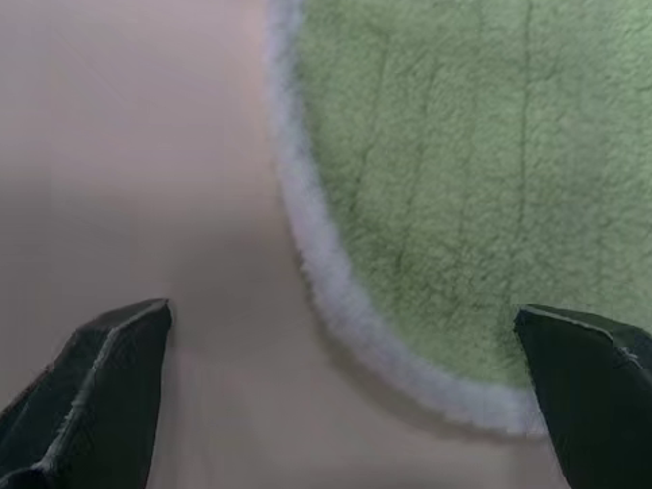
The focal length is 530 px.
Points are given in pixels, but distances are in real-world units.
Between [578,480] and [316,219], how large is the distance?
0.06 metres

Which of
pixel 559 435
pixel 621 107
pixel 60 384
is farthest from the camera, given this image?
pixel 621 107

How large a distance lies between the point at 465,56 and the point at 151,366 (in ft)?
0.28

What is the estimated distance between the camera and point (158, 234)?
0.333 ft

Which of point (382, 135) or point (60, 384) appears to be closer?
point (60, 384)

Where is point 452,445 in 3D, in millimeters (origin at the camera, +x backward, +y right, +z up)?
(-102, 24, -38)

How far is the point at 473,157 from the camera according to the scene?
4.27 inches

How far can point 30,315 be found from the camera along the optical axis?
9.4 cm

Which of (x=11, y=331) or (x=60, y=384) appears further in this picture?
(x=11, y=331)

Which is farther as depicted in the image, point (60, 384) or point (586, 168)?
point (586, 168)

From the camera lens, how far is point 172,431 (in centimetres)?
9.7

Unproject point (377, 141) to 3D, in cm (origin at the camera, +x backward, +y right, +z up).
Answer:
(-10.6, 1.0, 2.0)

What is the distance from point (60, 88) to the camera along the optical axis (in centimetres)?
10.3

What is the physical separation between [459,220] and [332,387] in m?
0.04

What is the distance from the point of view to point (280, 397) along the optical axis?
101mm

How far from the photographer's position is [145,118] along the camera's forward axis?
0.10 meters

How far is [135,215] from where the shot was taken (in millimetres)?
101

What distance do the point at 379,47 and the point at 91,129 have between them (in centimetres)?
6.0

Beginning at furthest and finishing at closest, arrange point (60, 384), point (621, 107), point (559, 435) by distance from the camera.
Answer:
point (621, 107) → point (559, 435) → point (60, 384)

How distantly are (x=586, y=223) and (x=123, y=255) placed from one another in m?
0.09

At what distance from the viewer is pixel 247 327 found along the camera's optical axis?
10.1cm

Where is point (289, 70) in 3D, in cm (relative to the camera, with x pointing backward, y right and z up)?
(-10.7, -0.7, 3.4)

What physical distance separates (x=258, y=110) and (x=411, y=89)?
0.03 meters
